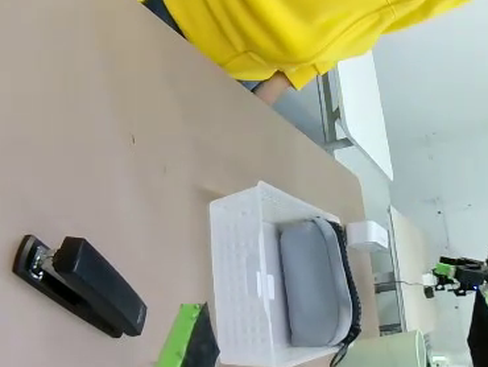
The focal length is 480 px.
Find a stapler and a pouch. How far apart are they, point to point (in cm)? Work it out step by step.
Stapler: pixel (83, 285), depth ≈ 29.9 cm
Pouch: pixel (314, 283), depth ≈ 65.7 cm
Difference across the image ≈ 18.5 cm
Depth difference = 65.7 − 29.9 = 35.8 cm
Distance = √(difference across the image² + depth difference²) = √(18.5² + 35.8²) = 40.3 cm
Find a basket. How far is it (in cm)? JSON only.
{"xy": [236, 275], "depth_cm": 52.4}
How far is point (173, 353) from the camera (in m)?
0.116
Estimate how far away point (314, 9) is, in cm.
63.0
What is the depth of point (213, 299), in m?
0.532
